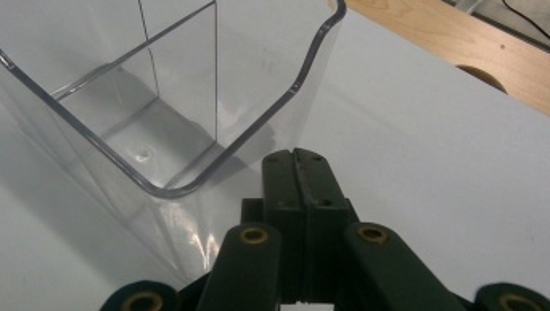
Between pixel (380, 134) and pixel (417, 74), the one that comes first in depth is pixel (380, 134).
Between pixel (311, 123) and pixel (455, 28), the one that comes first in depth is pixel (311, 123).
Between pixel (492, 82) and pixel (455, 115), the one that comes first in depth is pixel (455, 115).
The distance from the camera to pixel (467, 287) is 154 mm.
